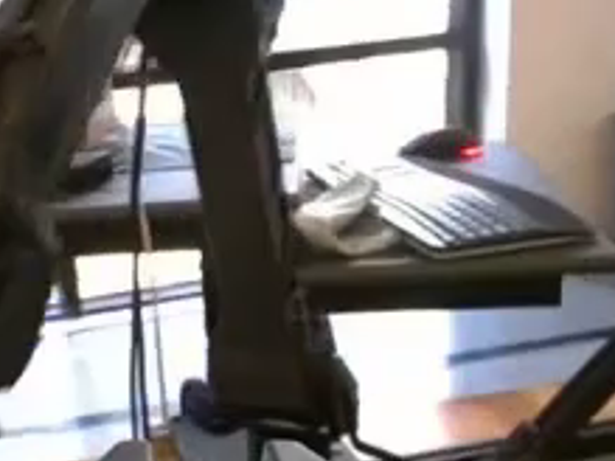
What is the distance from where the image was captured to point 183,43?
0.465 meters

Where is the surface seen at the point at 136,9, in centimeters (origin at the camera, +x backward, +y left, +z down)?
(-37.6, 7.1, -9.0)

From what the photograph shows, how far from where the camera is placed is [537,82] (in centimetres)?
351.4

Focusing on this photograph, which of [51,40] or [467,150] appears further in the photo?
[467,150]

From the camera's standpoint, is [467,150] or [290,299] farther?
[467,150]

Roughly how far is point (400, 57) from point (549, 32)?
51.3 centimetres

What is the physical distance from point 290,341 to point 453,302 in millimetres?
451

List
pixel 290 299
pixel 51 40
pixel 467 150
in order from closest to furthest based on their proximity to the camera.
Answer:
pixel 51 40, pixel 290 299, pixel 467 150

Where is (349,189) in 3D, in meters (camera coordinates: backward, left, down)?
(-1.159, -0.045, -0.048)

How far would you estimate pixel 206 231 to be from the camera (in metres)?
0.525

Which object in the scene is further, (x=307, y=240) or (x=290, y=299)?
(x=307, y=240)

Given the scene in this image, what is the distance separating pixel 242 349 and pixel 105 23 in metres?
0.262

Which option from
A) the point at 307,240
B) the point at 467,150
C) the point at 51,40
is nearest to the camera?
the point at 51,40

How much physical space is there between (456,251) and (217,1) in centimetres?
58.8

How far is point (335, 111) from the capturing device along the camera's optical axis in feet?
11.822

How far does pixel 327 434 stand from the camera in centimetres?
60.3

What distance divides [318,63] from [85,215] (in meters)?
2.721

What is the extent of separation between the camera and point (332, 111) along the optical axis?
3.601m

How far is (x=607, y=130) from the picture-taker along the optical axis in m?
3.629

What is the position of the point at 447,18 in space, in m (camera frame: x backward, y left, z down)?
(-3.679, -0.495, -0.785)

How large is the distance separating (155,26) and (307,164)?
31.38 inches

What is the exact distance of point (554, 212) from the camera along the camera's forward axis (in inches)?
42.97

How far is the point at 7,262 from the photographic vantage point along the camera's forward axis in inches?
10.47
